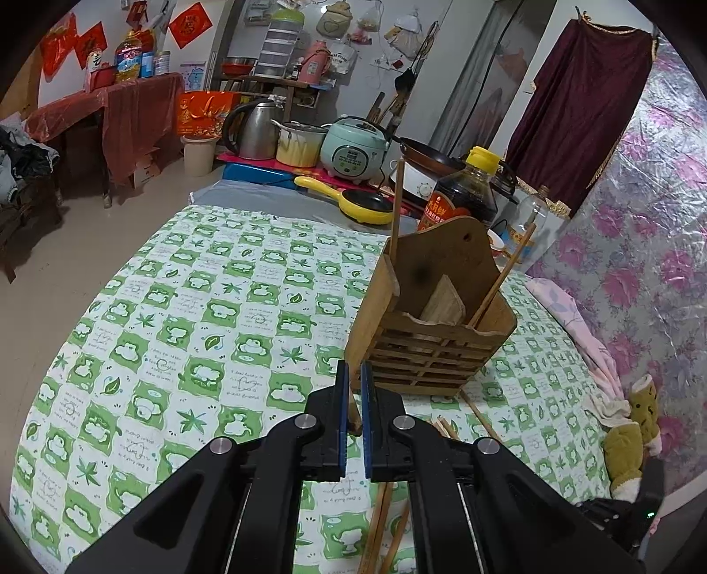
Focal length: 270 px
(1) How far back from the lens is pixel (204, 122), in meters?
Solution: 1.330
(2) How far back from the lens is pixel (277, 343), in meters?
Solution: 0.299
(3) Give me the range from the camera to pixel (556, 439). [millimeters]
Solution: 298
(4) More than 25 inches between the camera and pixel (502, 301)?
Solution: nope
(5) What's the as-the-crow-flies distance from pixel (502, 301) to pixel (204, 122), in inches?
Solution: 78.1
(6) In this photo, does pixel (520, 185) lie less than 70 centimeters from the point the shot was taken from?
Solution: nope
